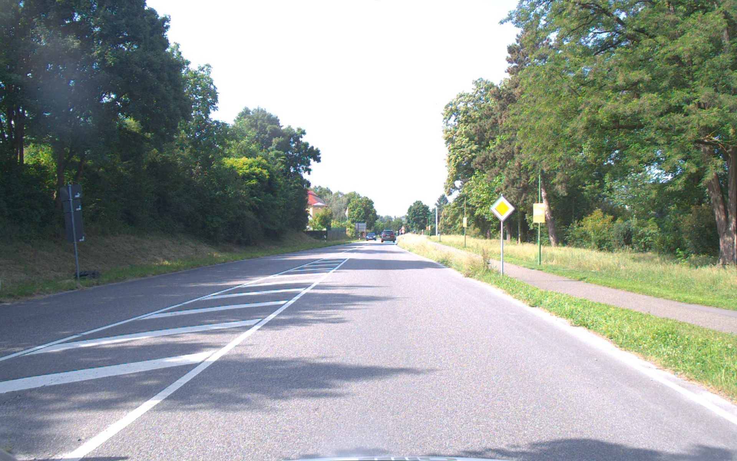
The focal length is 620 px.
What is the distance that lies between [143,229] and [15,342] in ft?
86.1

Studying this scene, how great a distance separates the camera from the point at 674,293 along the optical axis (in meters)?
15.8

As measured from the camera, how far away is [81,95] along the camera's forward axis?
24.0 metres

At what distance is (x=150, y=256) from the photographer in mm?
29888

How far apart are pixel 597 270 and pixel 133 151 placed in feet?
69.5

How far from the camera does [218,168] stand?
143 feet

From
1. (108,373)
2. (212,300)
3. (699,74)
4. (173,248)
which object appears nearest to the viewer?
(108,373)

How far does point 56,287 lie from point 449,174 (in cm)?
5989

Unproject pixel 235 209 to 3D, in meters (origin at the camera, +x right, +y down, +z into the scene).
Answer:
(-9.24, -1.12, 41.25)

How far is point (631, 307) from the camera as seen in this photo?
1304 cm

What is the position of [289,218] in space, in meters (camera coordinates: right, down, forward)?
(-8.24, -0.72, 59.91)

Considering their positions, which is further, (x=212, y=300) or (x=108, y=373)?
(x=212, y=300)

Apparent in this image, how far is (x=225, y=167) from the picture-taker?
1946 inches

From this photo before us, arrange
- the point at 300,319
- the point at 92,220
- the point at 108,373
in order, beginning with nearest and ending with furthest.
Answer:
1. the point at 108,373
2. the point at 300,319
3. the point at 92,220

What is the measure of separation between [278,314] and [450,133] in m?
61.3

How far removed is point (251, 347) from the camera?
27.2ft

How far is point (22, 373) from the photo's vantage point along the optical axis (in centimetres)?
660

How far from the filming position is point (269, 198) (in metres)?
50.1

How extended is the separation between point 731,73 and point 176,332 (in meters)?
20.0

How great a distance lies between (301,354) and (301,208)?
62214 mm

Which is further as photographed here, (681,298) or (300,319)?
(681,298)

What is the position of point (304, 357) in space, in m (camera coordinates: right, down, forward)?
(-0.87, 1.55, 7.73)

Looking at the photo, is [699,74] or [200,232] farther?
[200,232]
